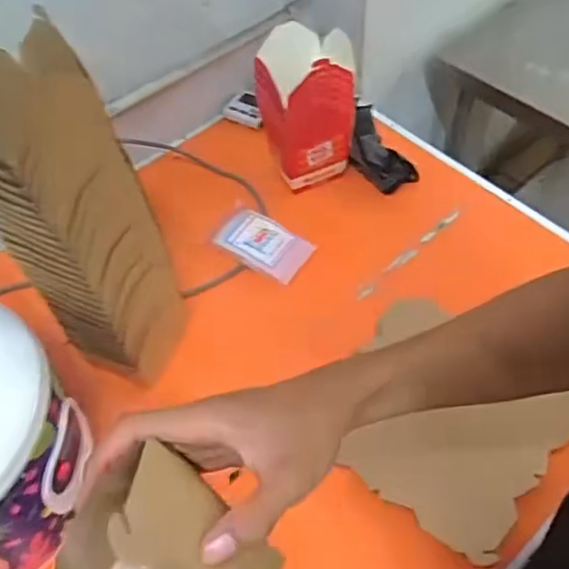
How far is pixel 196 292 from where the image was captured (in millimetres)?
863

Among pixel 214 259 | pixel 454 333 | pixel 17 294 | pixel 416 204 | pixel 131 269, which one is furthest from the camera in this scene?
pixel 214 259

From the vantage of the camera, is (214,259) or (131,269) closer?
(131,269)

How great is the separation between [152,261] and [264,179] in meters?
0.375

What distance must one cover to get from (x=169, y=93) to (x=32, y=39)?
60.0 centimetres

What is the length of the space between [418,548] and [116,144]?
1.593 feet

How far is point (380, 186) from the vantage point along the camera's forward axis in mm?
943

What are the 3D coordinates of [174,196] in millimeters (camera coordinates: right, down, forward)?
(-177, -142, 1003)

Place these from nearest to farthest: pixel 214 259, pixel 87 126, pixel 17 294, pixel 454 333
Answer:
pixel 454 333 < pixel 87 126 < pixel 17 294 < pixel 214 259

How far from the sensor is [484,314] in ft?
1.475

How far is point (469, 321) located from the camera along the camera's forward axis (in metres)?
0.448

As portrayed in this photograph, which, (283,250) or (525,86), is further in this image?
(525,86)

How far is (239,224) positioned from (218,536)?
1.951ft

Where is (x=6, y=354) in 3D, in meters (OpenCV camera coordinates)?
(-0.246, 0.061, 0.552)

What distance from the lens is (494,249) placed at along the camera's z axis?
0.913m

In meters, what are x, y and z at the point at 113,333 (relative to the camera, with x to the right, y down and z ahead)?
(-0.176, 0.050, 0.642)

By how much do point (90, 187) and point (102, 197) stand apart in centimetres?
1.8

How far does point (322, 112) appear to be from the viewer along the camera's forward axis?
2.765 feet

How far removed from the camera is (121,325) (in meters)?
0.640

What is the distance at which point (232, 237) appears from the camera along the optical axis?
2.908 feet

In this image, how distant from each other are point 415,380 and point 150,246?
1.104 ft

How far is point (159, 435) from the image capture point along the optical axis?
0.357 m

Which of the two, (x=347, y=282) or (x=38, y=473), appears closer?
(x=38, y=473)
